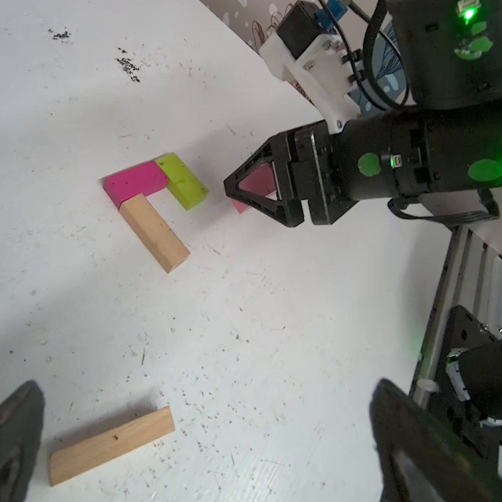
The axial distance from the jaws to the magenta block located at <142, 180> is 0.25m.
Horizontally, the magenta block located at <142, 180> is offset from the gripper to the left.
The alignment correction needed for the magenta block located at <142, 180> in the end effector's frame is 0.06m left and 0.04m down.
